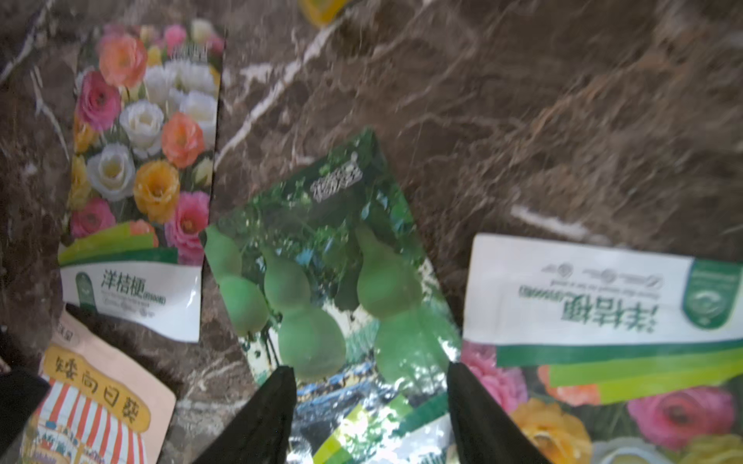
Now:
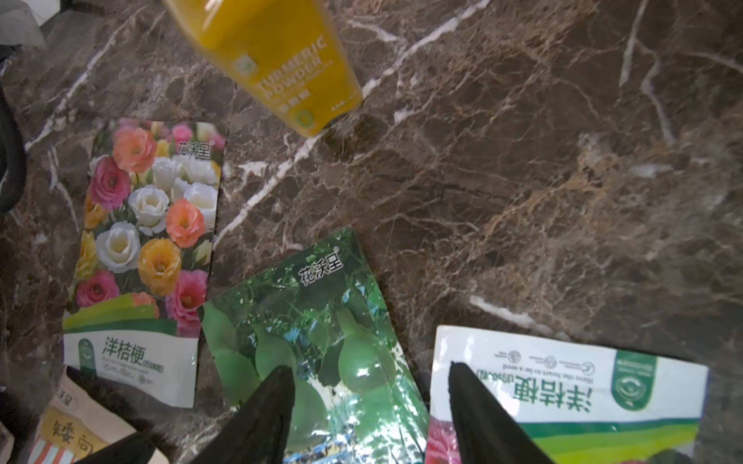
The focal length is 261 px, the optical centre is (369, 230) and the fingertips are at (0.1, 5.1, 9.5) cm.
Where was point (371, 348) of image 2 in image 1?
[394, 269]
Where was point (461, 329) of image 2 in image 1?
[503, 239]
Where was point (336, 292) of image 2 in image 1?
[354, 207]
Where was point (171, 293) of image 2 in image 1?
[170, 220]
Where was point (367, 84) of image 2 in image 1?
out of view
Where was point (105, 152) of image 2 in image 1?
[90, 66]
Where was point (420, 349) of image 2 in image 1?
[451, 269]
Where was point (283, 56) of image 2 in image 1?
out of view
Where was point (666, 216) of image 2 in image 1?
out of view
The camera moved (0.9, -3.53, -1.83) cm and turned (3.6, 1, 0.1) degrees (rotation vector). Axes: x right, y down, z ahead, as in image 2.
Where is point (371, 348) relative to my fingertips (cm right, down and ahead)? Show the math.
Same point in image 1: (394, 269)
Lens distortion: small, but non-square pixels can throw off triangulation
Depth ≈ 14.4 cm
Right of the camera ≈ 0.1 cm
Down from the camera ≈ 6.1 cm
Offset = (right, down, depth) − fingertips = (0.1, 6.1, 14.4) − (0.1, 5.1, 9.5) = (0.0, 1.0, 4.9) cm
Between the fingers? no
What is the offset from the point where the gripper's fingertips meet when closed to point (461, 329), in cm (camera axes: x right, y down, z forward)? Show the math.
Same point in image 1: (503, 239)
Lens distortion: small, but non-square pixels can throw off triangulation
Depth ≈ 12.9 cm
Right of the camera ≈ 4.5 cm
Down from the camera ≈ 4.6 cm
Offset = (right, down, depth) − fingertips = (4.5, 4.6, 12.9) − (0.1, 5.1, 9.5) = (4.4, -0.5, 3.4) cm
Between the fingers? no
